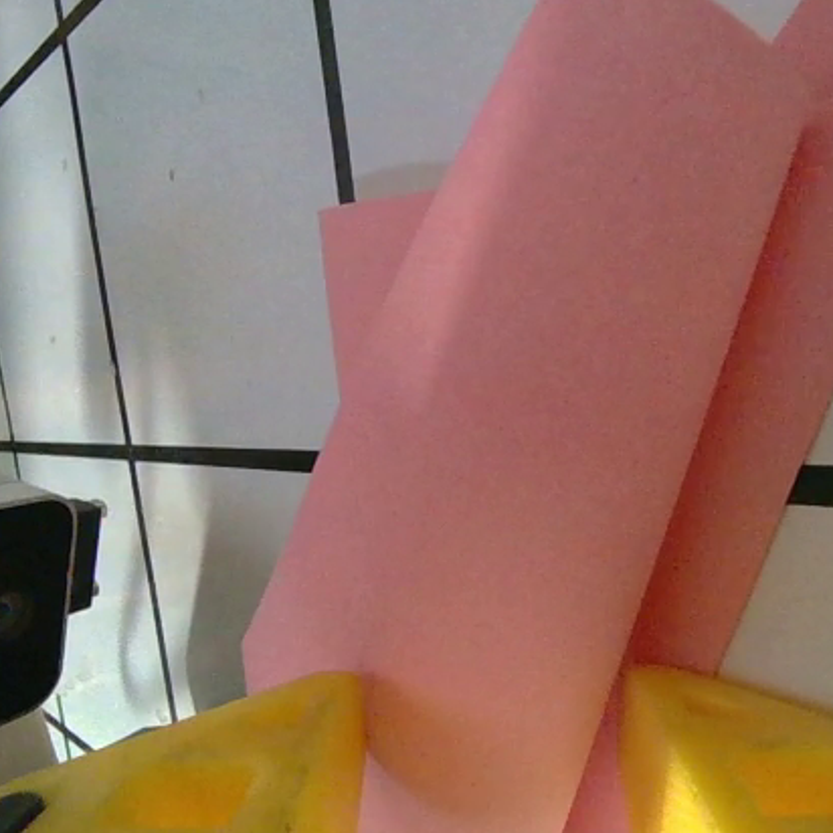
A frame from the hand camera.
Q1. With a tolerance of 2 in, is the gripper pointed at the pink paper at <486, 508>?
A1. yes

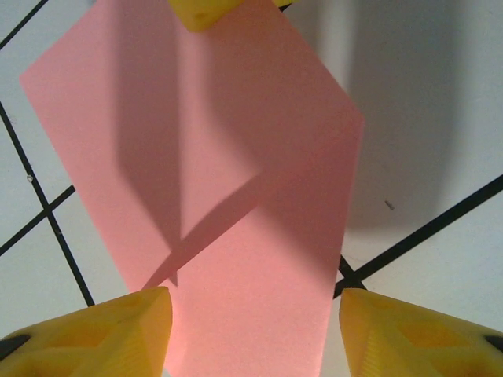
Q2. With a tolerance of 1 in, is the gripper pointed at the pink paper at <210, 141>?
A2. no

